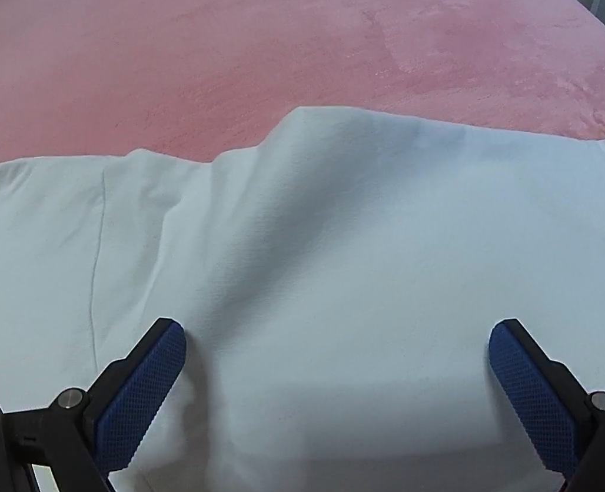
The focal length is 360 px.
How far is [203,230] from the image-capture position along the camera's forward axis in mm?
141

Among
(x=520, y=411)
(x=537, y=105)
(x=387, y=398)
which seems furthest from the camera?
(x=537, y=105)

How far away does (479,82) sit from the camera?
0.167 m

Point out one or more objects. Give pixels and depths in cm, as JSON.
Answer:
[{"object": "white sweatshirt", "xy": [335, 245], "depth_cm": 13.6}, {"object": "pink blanket", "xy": [248, 15], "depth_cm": 22.5}]

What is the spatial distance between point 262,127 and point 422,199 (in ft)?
0.278

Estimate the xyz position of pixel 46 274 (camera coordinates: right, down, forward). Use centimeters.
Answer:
(-12.9, 1.6, 14.8)

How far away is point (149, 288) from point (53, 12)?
0.511m

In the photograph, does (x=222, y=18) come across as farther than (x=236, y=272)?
Yes

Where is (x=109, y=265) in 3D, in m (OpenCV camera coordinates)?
(-0.085, 0.010, 0.144)

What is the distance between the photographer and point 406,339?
12.1 cm

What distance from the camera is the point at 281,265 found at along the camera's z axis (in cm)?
13.3

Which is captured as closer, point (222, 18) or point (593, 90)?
point (593, 90)

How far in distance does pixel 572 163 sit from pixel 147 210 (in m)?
0.203

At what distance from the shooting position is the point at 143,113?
0.192 metres

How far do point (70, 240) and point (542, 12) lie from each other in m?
0.361

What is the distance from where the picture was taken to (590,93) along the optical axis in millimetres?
158

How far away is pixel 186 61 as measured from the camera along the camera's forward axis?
0.209 m

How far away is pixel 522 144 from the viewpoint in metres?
0.146
